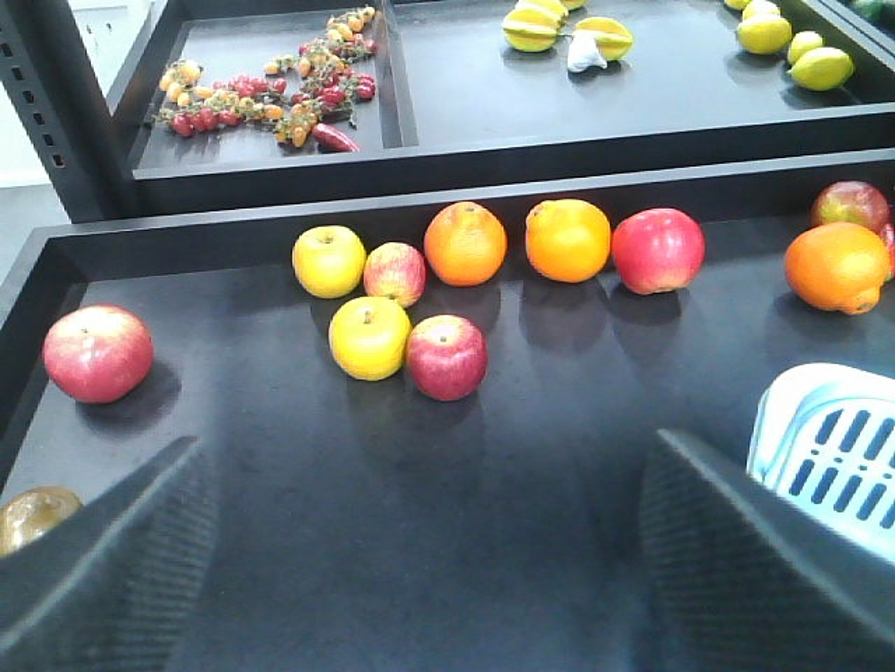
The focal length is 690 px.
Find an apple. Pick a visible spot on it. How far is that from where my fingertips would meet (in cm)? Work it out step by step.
Where the fingertips would meet: pixel (432, 479), depth ≈ 12.0 cm
Apple: pixel (445, 346), depth ≈ 62.8 cm
Ahead = object depth − fingertip depth = 62.8 − 12.0 = 50.8 cm
Right of the fingertips ≈ 1.3 cm
Down from the fingertips ≈ 0.7 cm
Straight-line distance = √(ahead² + right² + down²) = √(50.8² + 1.3² + 0.7²) = 50.8 cm
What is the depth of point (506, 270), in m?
0.802
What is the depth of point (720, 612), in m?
0.094
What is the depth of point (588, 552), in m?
0.545
